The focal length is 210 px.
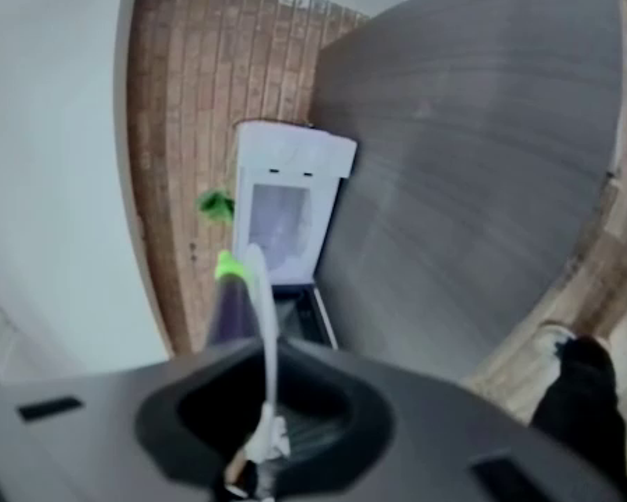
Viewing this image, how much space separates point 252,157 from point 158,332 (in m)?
1.110

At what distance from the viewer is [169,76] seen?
18.37 inches

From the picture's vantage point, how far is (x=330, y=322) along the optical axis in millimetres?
569

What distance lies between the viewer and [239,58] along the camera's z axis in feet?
1.698

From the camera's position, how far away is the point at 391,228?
1.204 ft

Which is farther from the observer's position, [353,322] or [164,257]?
[164,257]

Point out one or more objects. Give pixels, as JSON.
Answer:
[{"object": "eggplant", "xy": [226, 306]}, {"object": "plate", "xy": [266, 306]}]

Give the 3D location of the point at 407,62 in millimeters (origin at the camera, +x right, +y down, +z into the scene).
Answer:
(176, -312, 279)

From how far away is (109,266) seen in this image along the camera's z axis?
2.060 ft

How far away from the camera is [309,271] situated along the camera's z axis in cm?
64.4

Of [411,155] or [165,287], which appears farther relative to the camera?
[165,287]

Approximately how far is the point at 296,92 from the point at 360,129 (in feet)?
1.328

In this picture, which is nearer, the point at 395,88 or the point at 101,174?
the point at 395,88

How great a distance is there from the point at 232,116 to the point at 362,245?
24.54 inches

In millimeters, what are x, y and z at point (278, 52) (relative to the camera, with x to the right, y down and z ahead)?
(-87, -679, 546)

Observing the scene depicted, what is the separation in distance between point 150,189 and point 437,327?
963 millimetres

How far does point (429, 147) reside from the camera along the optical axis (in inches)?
11.06

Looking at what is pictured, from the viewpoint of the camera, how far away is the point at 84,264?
57.7cm
